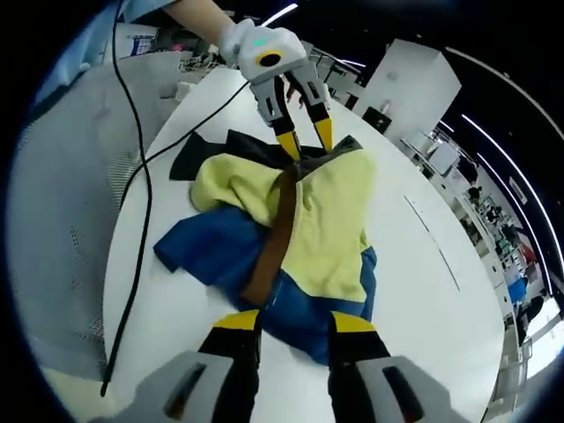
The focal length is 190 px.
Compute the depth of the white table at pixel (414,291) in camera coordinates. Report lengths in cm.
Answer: 21.7cm from the camera.
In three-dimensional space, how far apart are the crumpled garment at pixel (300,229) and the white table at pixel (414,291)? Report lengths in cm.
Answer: Around 20.2cm.
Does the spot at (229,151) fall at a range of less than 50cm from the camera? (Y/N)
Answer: Y
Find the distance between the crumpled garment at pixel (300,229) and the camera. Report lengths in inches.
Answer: Roughly 6.5in from the viewpoint.
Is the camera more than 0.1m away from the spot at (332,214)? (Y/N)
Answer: Y
